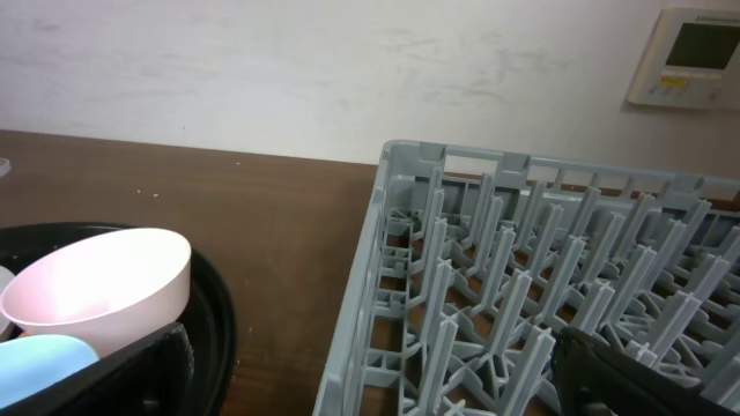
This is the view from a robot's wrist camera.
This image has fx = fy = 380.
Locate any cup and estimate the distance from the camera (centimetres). x=42, y=358, 18.1 cm
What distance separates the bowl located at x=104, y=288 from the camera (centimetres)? 32.7 cm.
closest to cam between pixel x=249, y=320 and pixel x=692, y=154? Pixel x=249, y=320.
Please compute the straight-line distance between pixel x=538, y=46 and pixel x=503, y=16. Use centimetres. 6.6 cm.
